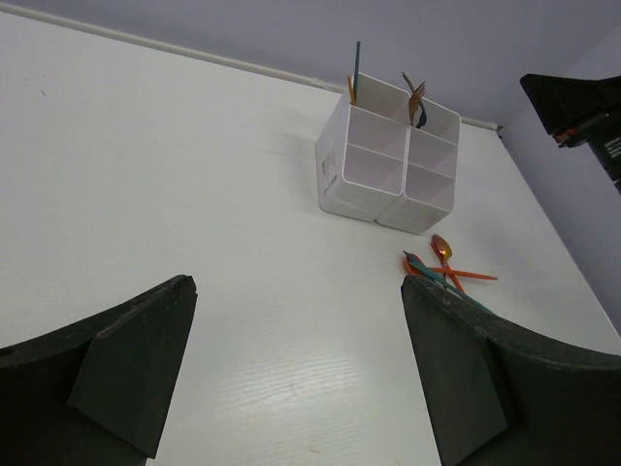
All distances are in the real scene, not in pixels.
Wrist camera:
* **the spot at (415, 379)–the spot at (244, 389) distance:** 21 centimetres.
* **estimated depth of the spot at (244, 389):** 37 centimetres.
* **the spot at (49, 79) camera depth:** 46 centimetres.
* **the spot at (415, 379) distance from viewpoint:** 46 centimetres.
